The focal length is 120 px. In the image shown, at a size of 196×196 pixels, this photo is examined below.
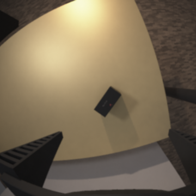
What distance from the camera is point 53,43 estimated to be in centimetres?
48.8

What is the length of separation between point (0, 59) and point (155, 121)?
39.01 inches

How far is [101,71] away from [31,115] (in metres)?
0.431

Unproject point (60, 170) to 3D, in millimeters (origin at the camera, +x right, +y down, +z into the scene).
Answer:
(-345, 620, 833)

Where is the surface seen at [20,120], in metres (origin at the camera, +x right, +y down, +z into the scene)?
(-0.461, 0.130, 0.574)

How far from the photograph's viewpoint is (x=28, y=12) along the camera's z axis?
136.9 centimetres

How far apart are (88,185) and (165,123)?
2.009ft

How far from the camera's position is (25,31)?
19.89 inches

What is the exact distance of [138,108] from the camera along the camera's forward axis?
1.534 feet

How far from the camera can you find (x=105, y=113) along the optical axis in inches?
15.69

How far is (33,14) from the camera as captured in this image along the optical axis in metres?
1.357

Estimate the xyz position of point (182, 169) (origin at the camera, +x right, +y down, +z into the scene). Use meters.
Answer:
(1.387, 1.248, 1.311)

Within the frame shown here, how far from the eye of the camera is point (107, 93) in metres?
0.389

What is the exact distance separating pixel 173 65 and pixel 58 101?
1.348 metres

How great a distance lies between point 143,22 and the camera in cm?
41.4

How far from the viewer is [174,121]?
125.1cm

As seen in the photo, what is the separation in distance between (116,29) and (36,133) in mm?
657
